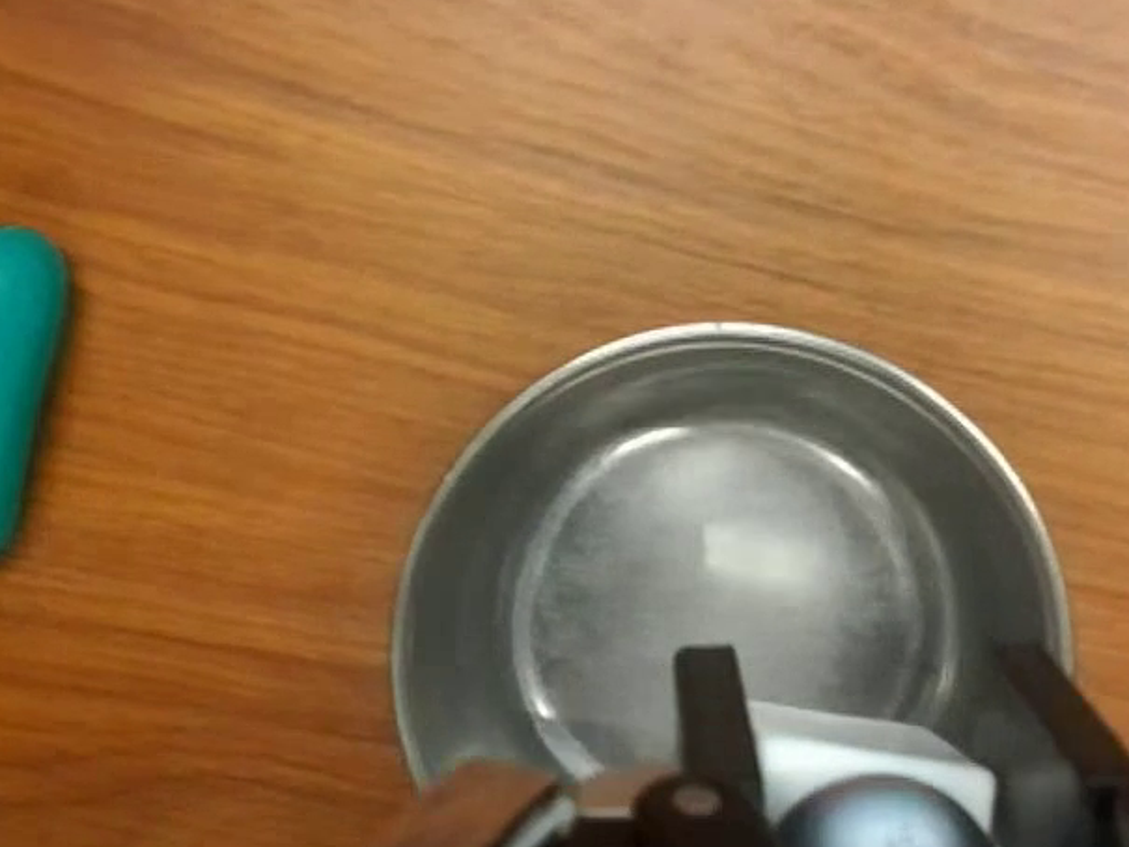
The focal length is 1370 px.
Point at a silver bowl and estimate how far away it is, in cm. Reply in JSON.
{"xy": [730, 491], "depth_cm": 28.8}
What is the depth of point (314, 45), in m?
0.284
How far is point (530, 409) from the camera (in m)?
0.244
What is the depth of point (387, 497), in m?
0.296
